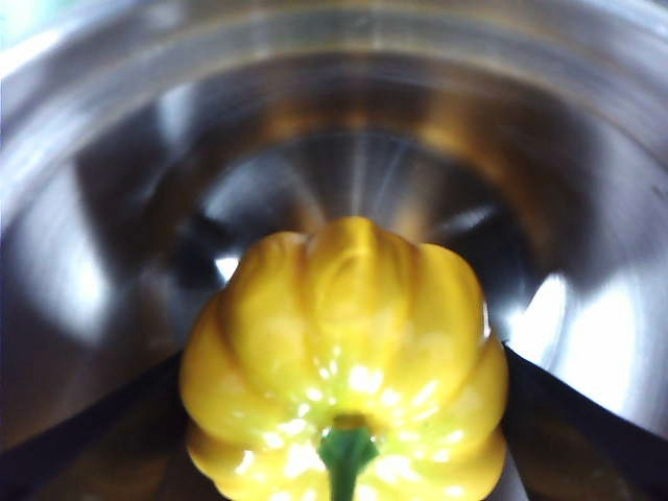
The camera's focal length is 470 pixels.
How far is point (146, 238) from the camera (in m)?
0.137
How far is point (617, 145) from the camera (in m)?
0.129
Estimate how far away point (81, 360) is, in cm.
13.1
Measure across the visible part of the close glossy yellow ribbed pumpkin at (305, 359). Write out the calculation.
Actual size ≈ 7.0 cm
Edge pixels: (183, 359), (505, 359)
Size in the image = 505 − 183 = 322 px
